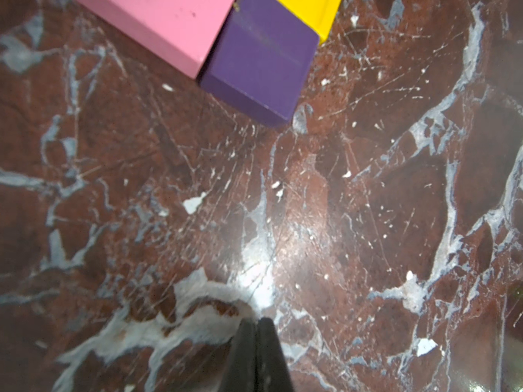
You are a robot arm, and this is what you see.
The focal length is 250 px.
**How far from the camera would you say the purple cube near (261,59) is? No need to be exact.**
Approximately 8 centimetres.

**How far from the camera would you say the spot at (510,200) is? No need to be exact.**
Approximately 17 centimetres.

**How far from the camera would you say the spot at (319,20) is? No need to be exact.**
Approximately 9 centimetres.

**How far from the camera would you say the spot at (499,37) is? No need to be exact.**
Approximately 15 centimetres.

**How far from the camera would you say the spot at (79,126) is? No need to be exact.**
Approximately 7 centimetres.

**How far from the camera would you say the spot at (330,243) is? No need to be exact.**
Approximately 11 centimetres.

